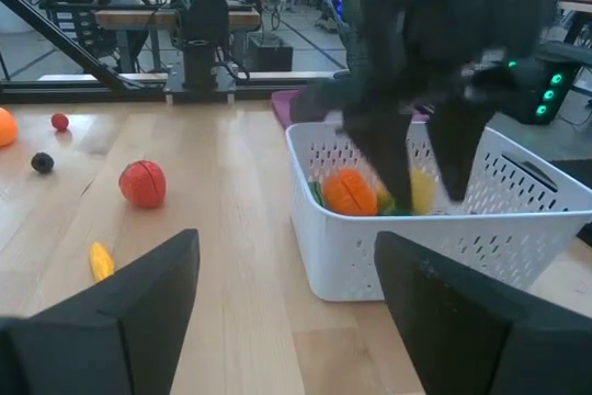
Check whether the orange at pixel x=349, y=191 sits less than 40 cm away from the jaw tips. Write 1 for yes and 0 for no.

1

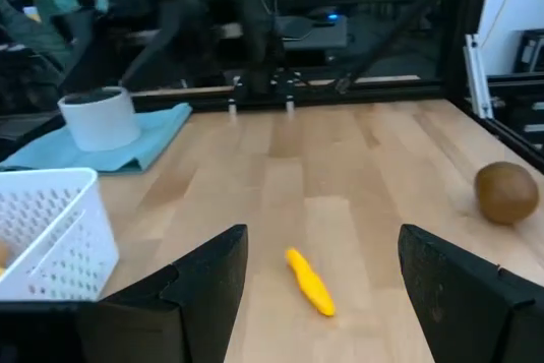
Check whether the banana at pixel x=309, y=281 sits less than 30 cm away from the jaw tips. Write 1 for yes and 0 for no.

1

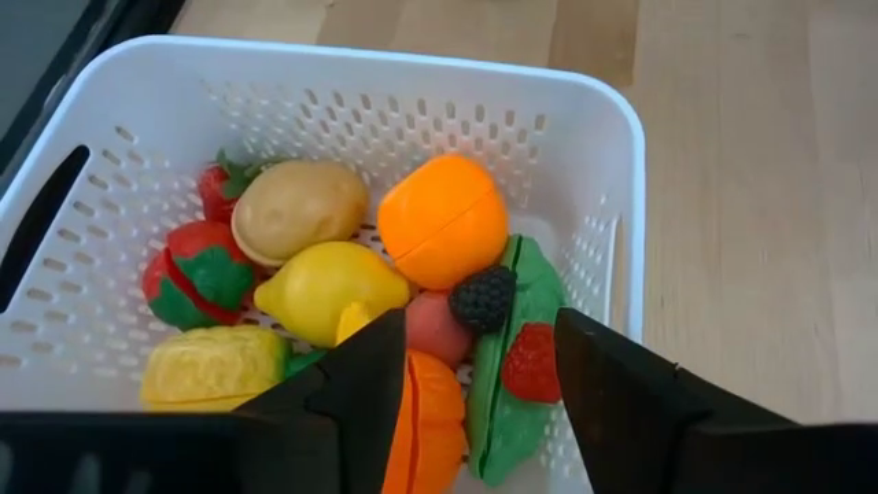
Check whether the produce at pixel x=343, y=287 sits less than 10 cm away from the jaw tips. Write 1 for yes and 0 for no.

1

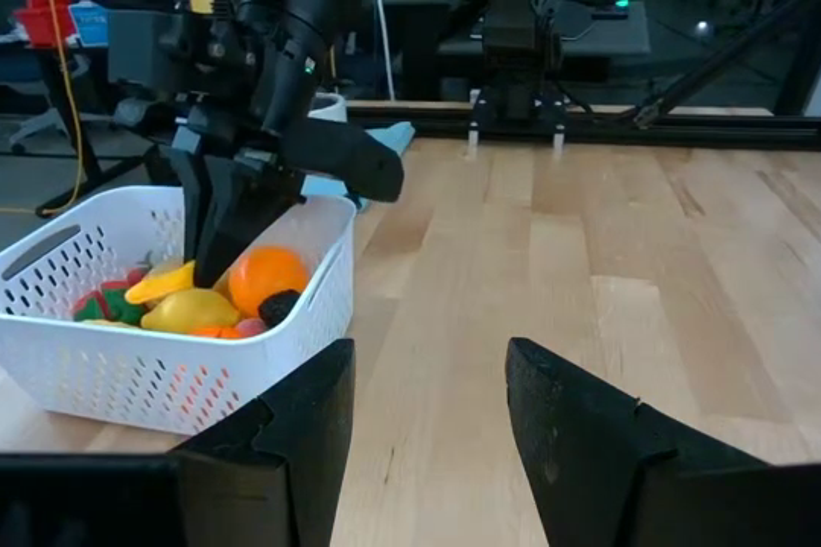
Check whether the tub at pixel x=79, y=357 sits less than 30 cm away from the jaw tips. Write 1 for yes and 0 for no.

1

